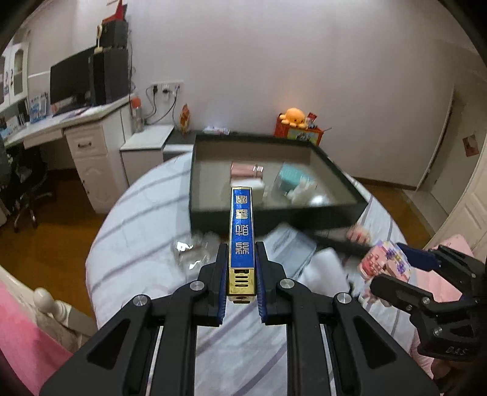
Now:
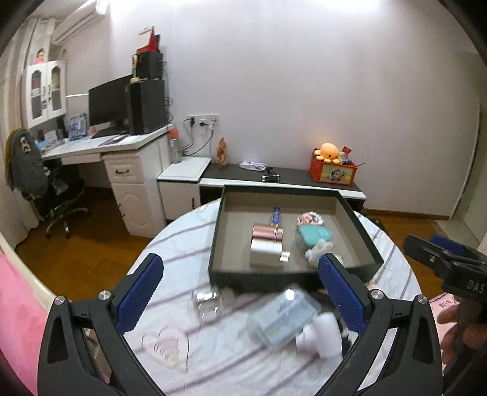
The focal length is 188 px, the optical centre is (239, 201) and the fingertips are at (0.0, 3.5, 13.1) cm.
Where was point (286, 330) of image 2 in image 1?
[287, 270]
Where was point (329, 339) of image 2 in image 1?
[334, 278]
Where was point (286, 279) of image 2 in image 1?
[272, 221]
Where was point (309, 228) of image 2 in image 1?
[288, 170]
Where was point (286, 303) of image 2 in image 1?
[279, 243]
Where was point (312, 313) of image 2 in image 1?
[309, 253]
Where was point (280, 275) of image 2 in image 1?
[265, 212]
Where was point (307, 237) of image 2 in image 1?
[288, 177]
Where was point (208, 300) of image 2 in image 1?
[190, 250]
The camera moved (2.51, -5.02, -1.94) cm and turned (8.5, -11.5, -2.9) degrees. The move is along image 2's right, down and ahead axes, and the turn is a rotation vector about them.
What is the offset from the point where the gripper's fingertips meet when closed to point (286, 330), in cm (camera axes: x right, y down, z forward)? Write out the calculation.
In image 1: (287, 270)
Lens distortion: too large to triangulate
Estimated depth ≈ 18.2 cm
Right of the camera ≈ 5.7 cm
Down from the camera ≈ 15.7 cm
From the fingertips = (right, down, depth) - fingertips = (5.7, 15.7, 18.2) - (0.0, 3.5, 13.1) = (5.7, 12.2, 5.1) cm
Is that point where the fingertips would close? no
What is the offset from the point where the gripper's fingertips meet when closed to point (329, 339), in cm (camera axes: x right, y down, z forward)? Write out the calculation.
In image 1: (334, 278)
Lens distortion: too large to triangulate
Estimated depth ≈ 15.0 cm
Right of the camera ≈ 10.2 cm
Down from the camera ≈ 15.5 cm
From the fingertips = (right, down, depth) - fingertips = (10.2, 15.5, 15.0) - (0.0, 3.5, 13.1) = (10.2, 12.0, 1.9) cm
Is that point where the fingertips would close? no
